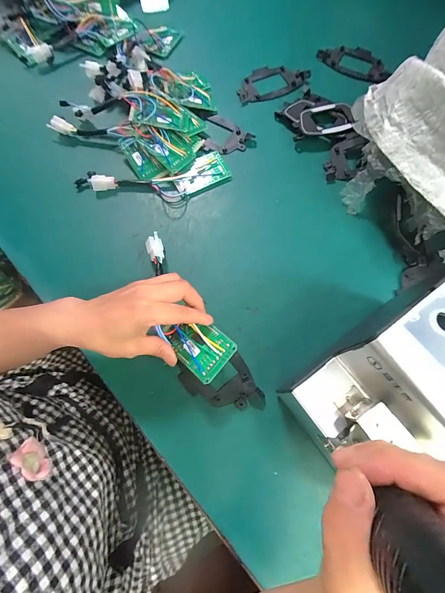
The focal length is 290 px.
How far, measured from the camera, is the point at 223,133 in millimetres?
453

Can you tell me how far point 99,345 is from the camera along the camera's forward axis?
0.270 meters

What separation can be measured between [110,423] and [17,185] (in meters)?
0.404

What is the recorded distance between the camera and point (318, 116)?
45.3 cm

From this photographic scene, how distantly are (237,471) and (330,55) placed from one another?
66.7cm

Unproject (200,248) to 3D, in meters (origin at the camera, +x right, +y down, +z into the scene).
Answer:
(-0.030, -0.065, 0.391)

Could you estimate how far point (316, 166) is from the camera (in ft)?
1.427

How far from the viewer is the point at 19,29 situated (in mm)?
541

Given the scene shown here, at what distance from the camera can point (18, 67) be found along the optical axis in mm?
557

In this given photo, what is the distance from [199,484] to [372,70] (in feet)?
2.242

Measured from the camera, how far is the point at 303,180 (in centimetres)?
42.4

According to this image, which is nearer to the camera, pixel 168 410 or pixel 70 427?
pixel 168 410

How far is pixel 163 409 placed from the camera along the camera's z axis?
32.6 cm

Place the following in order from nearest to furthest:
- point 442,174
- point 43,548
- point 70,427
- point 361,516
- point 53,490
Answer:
point 361,516, point 43,548, point 53,490, point 442,174, point 70,427

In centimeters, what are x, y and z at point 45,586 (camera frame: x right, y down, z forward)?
(-12.7, 20.9, 20.8)

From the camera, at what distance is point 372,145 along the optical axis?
1.208 ft

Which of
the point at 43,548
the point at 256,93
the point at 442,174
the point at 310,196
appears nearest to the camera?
the point at 43,548

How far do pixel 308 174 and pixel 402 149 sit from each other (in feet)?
0.409

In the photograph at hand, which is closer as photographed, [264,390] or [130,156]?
[264,390]

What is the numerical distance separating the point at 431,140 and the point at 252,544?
454 mm

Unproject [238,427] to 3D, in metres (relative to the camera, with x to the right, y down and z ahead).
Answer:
(0.017, 0.144, 0.318)

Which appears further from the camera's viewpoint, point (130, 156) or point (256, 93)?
point (256, 93)

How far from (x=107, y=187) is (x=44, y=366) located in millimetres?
324
